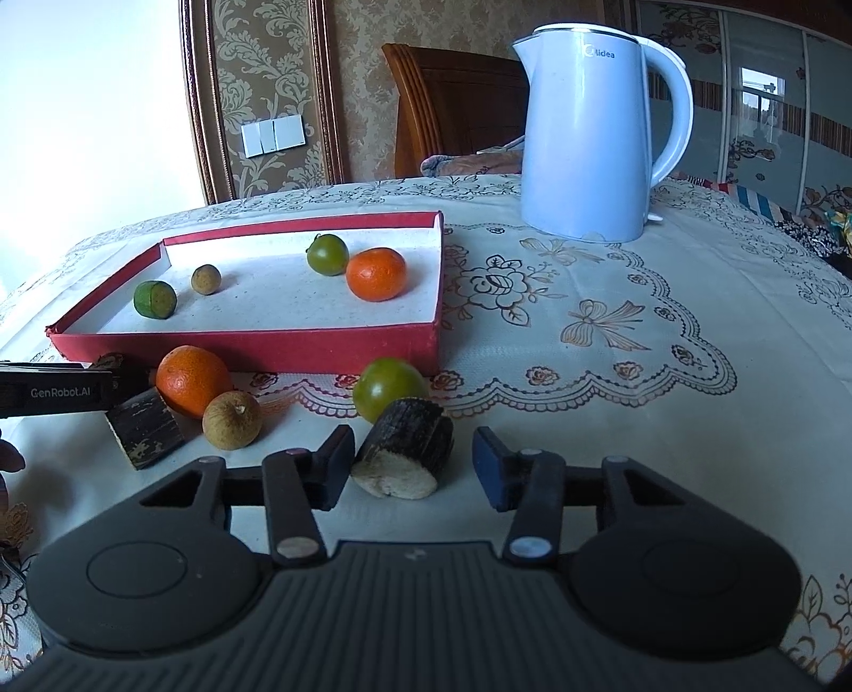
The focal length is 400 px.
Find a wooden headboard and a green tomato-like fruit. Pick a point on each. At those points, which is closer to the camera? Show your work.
Wooden headboard: pixel (459, 101), depth ≈ 119.4 cm
Green tomato-like fruit: pixel (386, 380), depth ≈ 17.1 cm
Comparison: 17.1 < 119.4
Answer: green tomato-like fruit
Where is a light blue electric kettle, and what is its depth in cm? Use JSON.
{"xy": [590, 174], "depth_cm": 34.5}
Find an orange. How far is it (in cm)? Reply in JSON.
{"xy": [193, 376], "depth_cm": 17.5}
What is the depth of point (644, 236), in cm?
38.1
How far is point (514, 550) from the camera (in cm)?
5.6
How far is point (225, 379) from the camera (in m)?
0.188
